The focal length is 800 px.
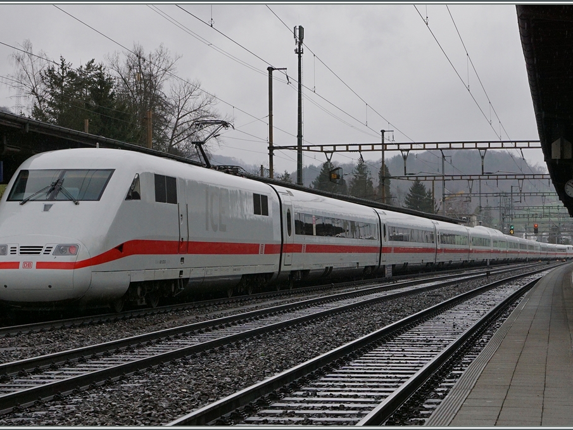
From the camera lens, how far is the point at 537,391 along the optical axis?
294 inches

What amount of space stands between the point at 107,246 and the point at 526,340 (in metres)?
6.88

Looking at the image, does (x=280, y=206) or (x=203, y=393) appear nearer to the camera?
(x=203, y=393)

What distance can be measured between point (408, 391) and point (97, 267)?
712 centimetres

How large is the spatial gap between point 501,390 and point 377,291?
1718 centimetres

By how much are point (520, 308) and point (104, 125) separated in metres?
35.7

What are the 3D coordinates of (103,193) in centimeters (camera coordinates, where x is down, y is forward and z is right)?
(-37, 1394, -319)

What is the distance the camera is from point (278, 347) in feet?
36.7

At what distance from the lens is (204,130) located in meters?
55.7

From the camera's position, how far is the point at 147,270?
14927 mm

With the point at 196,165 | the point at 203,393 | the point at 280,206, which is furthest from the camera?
the point at 280,206

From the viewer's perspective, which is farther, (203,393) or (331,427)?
(203,393)

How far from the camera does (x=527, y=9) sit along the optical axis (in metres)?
10.8

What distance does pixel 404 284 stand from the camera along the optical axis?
28.7 meters

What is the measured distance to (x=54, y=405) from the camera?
713 centimetres

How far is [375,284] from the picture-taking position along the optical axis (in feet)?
97.6

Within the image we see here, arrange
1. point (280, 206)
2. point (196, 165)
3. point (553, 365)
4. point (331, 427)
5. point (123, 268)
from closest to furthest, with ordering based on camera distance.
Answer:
1. point (331, 427)
2. point (553, 365)
3. point (123, 268)
4. point (196, 165)
5. point (280, 206)

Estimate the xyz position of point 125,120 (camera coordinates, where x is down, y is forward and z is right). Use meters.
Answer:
(-5.83, 49.21, -9.88)

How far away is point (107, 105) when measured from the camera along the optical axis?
4948 cm

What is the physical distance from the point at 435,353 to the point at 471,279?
24.0 m

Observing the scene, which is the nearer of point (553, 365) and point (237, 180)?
point (553, 365)

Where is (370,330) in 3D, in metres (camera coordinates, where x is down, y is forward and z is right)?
(1.92, 13.41, 1.39)

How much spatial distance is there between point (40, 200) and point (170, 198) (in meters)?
2.76
